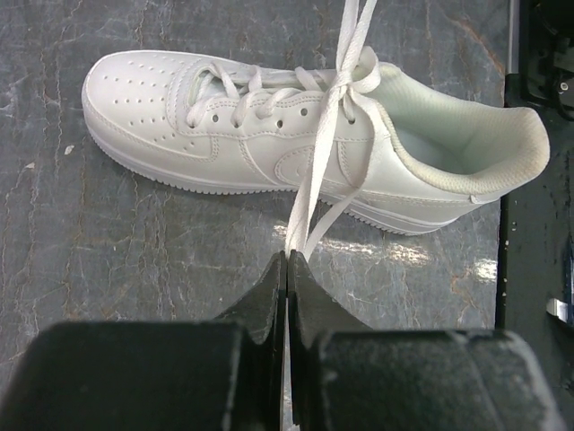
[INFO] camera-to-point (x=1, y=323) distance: 22.4 centimetres
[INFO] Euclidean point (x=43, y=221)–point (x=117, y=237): 5.1 centimetres
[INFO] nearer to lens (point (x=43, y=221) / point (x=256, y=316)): Point (x=256, y=316)
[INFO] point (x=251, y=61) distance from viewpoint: 29.6 centimetres
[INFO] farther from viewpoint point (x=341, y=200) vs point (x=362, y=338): Point (x=341, y=200)
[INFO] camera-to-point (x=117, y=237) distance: 24.8 centimetres
